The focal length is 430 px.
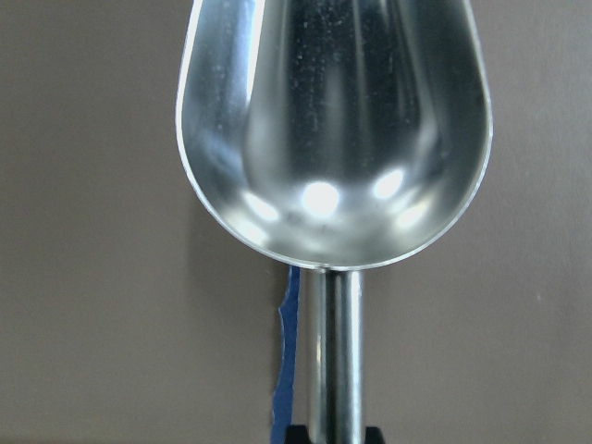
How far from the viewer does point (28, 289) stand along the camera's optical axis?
0.208 metres

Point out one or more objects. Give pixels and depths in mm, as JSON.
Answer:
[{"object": "scoop", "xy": [333, 129], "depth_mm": 138}]

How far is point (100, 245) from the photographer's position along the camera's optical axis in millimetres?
208

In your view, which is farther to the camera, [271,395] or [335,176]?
[271,395]

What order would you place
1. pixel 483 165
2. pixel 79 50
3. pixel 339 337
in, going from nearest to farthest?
pixel 339 337 → pixel 483 165 → pixel 79 50

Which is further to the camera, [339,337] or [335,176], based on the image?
[335,176]

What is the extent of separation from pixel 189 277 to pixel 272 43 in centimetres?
11.8

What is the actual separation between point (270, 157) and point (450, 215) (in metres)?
0.059

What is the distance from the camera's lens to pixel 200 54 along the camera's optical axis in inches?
5.14

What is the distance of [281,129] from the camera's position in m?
0.138

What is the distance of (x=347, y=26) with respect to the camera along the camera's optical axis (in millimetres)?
139

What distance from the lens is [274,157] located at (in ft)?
0.449

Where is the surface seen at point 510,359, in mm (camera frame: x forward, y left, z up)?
(211, -105, -69)

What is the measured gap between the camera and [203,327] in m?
0.210

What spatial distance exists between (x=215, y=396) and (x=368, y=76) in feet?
0.540

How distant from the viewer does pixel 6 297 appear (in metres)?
0.209

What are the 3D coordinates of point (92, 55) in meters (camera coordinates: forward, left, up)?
(0.203, 0.097, 0.079)

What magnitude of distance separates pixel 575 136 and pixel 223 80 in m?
0.173
